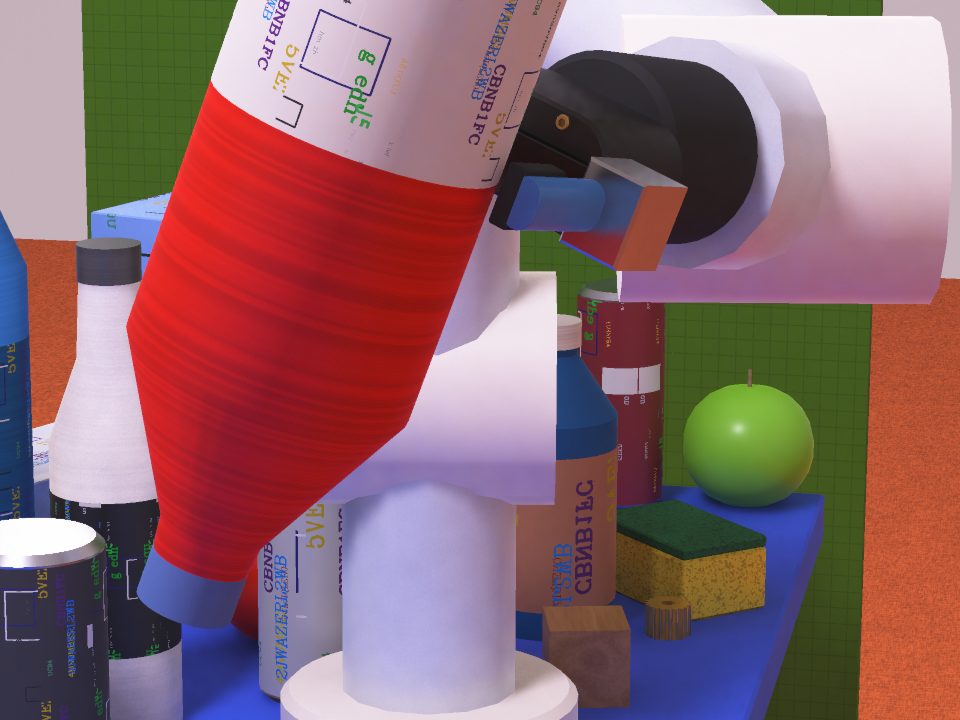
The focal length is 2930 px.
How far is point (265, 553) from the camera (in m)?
1.407
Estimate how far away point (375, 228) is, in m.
0.811
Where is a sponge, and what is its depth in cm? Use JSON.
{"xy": [689, 559], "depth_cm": 154.0}
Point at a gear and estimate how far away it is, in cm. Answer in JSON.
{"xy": [667, 618], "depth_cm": 151.7}
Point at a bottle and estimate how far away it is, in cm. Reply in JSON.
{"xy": [313, 261], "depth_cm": 81.2}
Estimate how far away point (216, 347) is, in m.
0.822
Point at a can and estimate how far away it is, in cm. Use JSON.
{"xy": [628, 382], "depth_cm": 173.6}
